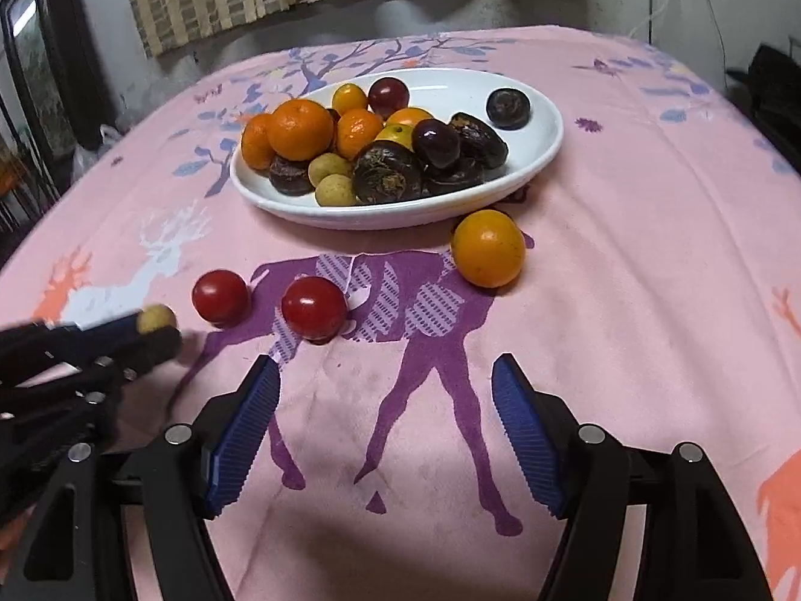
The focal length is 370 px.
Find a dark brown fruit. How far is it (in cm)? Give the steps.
Pixel: (386, 168)
Edge pixels: (353, 172), (421, 172)
Span in the image = 421 − 353 = 68 px
True span ≈ 3.8 cm
Depth = focal length × true span / span in the image = 370 × 3.8 / 68 = 20.7 cm
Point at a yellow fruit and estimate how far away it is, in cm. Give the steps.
Pixel: (487, 241)
Edge pixels: (463, 219), (513, 279)
Span in the image = √((513 − 463)² + (279 − 219)²) = 78 px
True span ≈ 3.7 cm
Depth = focal length × true span / span in the image = 370 × 3.7 / 78 = 17.6 cm
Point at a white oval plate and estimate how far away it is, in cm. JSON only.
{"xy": [443, 91], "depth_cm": 33.7}
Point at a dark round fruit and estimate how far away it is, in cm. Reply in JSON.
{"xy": [507, 108], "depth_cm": 27.0}
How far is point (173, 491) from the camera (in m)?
0.054
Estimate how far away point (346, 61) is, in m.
0.497
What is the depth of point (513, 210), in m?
0.218
